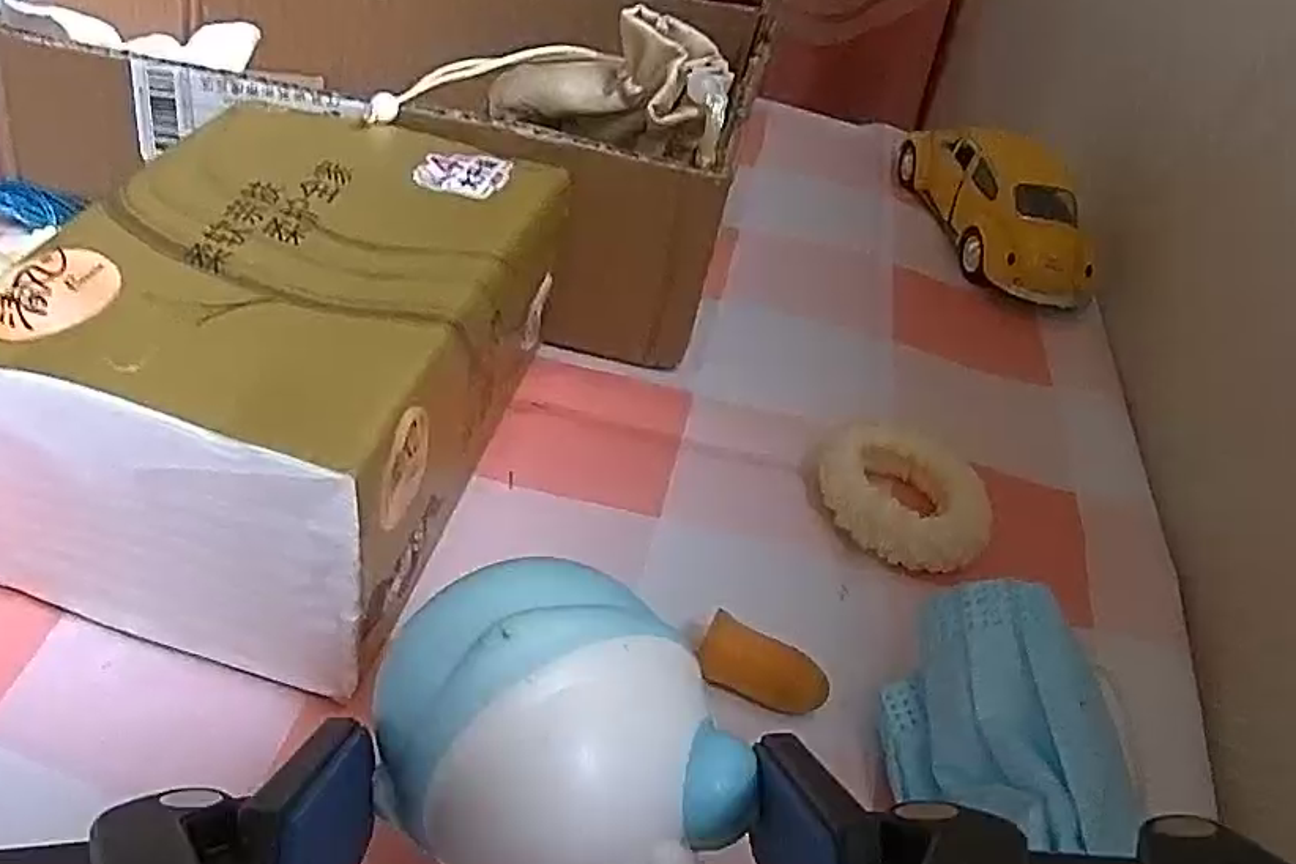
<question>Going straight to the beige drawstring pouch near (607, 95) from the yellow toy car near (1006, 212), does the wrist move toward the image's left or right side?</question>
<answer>Left.</answer>
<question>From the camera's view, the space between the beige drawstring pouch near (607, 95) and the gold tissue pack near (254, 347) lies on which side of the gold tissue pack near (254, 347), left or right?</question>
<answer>Right.</answer>
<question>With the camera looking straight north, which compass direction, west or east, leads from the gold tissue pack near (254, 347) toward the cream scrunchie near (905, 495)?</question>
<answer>East.</answer>
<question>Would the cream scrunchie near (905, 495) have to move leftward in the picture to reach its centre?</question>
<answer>Yes.</answer>
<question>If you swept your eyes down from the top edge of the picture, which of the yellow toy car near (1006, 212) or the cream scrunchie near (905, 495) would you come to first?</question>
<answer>The yellow toy car.</answer>
